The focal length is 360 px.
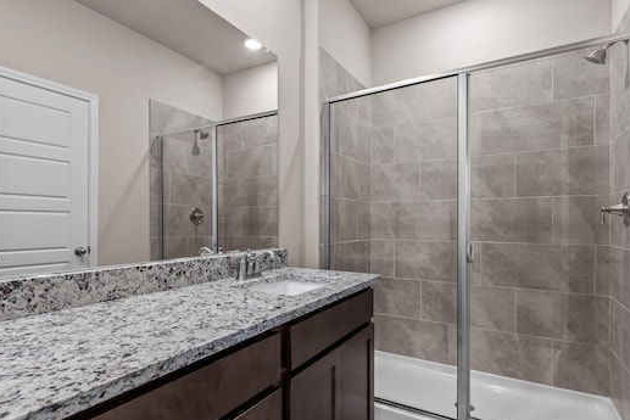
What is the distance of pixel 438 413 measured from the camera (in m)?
1.96

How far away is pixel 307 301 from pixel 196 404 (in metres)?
0.48

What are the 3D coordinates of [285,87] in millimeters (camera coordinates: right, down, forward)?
(-172, -696, 2076)

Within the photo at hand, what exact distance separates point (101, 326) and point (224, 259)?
0.78 m

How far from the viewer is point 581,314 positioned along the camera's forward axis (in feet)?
7.09

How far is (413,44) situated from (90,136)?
98.0 inches

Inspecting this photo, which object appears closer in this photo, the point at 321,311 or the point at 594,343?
the point at 321,311

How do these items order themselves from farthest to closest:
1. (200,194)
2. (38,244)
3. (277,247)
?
(277,247) → (200,194) → (38,244)

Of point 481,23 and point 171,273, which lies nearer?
point 171,273

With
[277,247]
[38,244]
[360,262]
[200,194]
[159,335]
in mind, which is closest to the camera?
[159,335]

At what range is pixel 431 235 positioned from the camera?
2.51 metres

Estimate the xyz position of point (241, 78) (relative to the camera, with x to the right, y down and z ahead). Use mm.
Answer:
(-358, -635, 1753)

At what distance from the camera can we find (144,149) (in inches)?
48.5

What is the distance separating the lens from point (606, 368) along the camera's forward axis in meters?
2.09

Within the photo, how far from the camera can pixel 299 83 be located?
7.24ft

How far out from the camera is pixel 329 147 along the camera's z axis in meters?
2.30

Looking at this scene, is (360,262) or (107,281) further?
(360,262)

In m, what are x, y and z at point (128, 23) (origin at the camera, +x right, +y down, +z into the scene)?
(-0.64, -0.64, 1.21)

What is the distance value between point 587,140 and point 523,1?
102 centimetres

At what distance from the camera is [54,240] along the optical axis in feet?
3.19

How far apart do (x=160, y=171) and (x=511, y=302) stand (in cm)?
216

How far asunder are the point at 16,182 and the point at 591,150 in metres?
2.63

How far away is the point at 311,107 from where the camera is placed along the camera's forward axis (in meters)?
2.22
